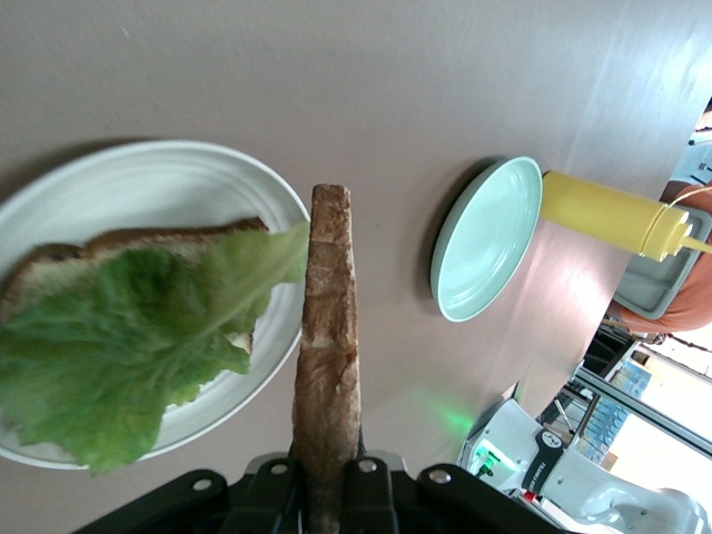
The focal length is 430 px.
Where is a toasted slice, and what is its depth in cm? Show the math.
Position in the image: (327, 394)
Opposite edges: (298, 359), (357, 359)
Size in the image = 357 - 298 = 59 px
Real size: about 1.7 cm
Depth = focal length * real size / size in the image = 430 * 1.7 / 59 = 12.4 cm
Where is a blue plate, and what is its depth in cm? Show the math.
Position in the image: (491, 223)
Opposite edges: (445, 316), (524, 157)
Size in the image = sqrt((524 - 445)^2 + (316 - 157)^2) = 178 px
Real size: about 19.3 cm
Depth = focal length * real size / size in the image = 430 * 19.3 / 178 = 46.6 cm
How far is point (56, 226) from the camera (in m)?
0.20
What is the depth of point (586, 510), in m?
0.76
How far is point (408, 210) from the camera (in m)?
0.39
